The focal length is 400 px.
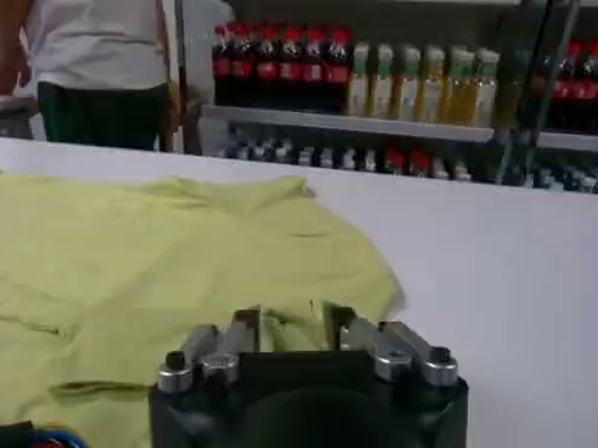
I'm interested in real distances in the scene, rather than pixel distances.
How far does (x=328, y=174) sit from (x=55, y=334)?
38.5 centimetres

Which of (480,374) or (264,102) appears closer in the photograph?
(480,374)

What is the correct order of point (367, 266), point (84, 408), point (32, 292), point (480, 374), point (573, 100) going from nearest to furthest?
point (84, 408) → point (480, 374) → point (32, 292) → point (367, 266) → point (573, 100)

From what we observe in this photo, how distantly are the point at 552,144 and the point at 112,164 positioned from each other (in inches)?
45.49

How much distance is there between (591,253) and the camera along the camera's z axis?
388 mm

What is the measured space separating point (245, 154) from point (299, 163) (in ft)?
0.607

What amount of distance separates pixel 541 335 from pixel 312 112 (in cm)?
107.9

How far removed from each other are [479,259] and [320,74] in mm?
975

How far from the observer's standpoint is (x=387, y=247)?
0.376 meters

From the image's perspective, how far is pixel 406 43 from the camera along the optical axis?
145.0cm

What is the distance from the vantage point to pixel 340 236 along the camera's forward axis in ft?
1.274

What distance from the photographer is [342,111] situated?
1263 millimetres

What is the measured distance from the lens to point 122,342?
0.244m

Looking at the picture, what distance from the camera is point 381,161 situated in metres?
1.358

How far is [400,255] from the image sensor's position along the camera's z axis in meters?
0.365

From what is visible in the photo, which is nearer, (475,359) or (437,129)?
(475,359)

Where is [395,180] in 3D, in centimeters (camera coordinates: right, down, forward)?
(12.6, -5.7, 53.9)

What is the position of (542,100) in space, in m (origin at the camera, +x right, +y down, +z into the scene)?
(0.624, -0.317, 1.055)

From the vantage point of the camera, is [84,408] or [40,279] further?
[40,279]

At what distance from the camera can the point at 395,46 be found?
1.247m

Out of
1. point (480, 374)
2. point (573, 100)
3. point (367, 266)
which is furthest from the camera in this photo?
point (573, 100)

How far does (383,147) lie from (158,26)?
806mm

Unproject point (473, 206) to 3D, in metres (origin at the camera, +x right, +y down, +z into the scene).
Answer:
(0.202, -0.020, 0.477)
